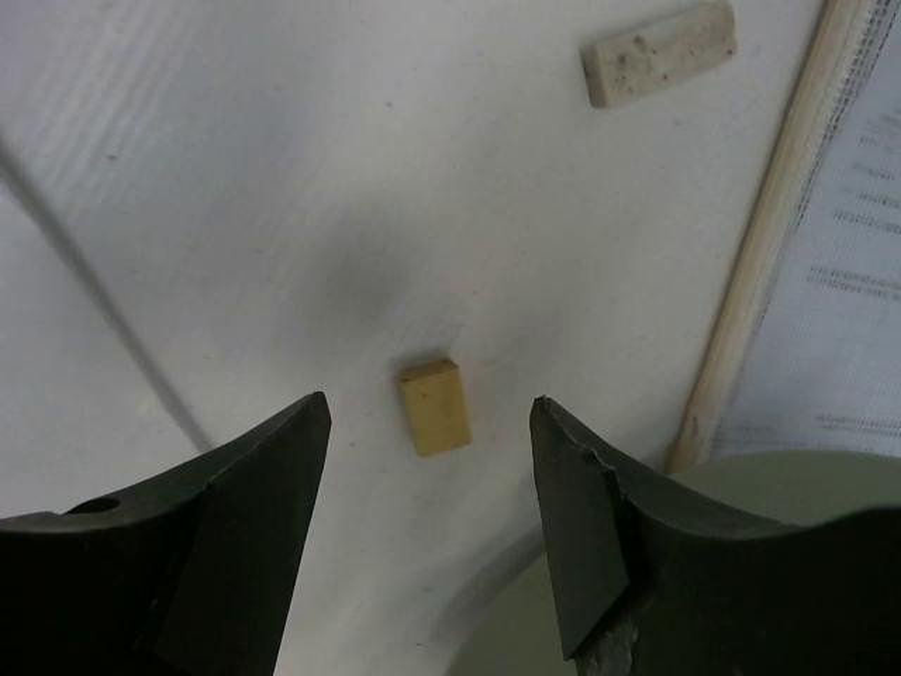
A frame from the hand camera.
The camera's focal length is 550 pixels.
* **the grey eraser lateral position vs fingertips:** 0.08 m to the right
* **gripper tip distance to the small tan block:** 0.06 m
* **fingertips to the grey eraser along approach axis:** 0.12 m
